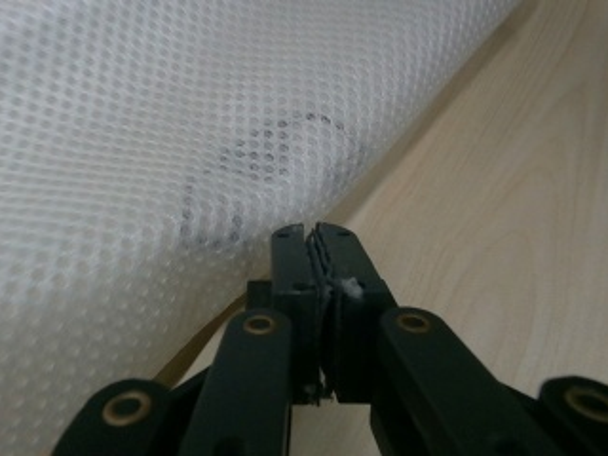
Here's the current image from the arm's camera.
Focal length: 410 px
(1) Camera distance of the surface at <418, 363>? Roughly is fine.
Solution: Around 6 centimeters
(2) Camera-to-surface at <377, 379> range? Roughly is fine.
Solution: Around 7 centimeters
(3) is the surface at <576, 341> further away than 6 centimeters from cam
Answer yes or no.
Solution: Yes
